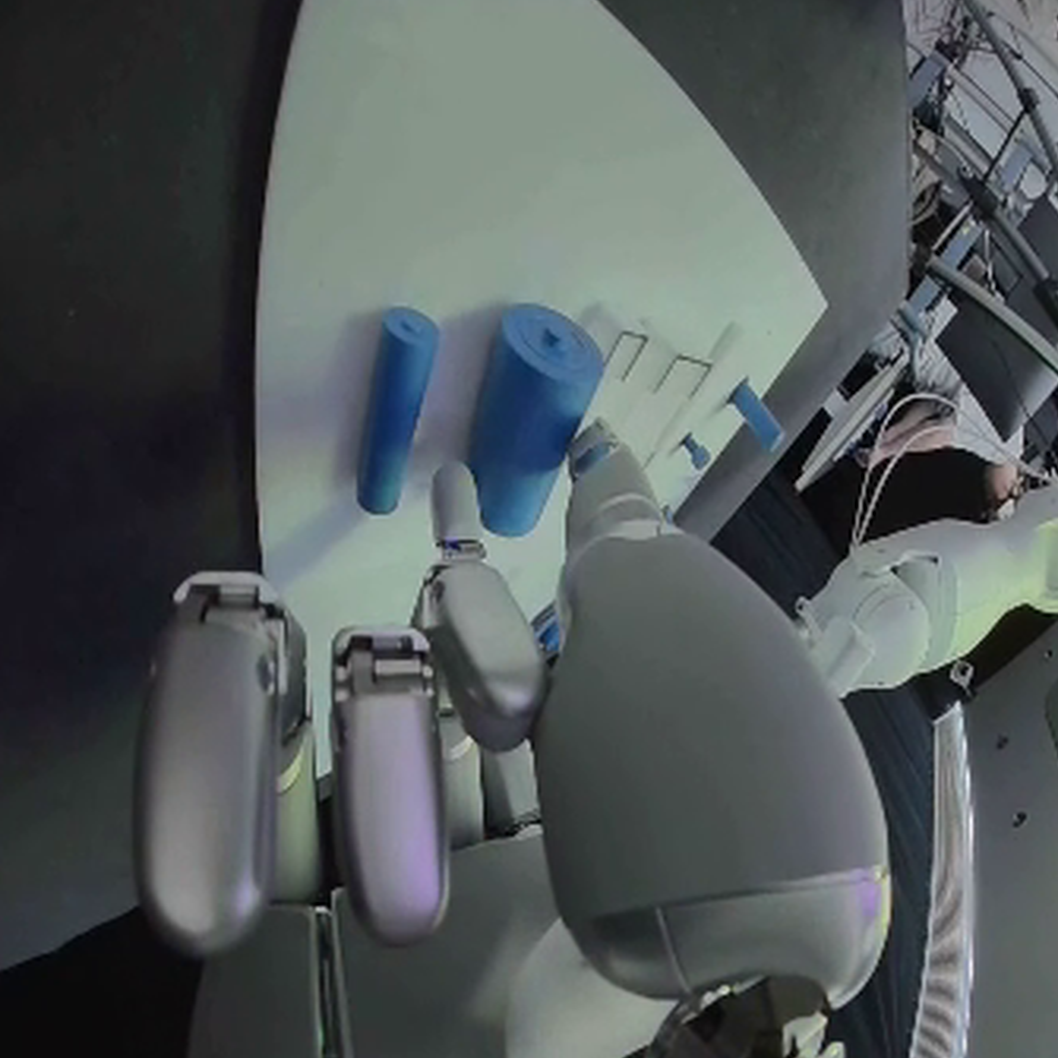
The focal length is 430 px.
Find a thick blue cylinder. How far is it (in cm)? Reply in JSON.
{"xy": [408, 342], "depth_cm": 8.8}
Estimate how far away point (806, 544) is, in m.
2.025
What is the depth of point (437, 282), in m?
0.096
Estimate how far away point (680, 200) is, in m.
0.120
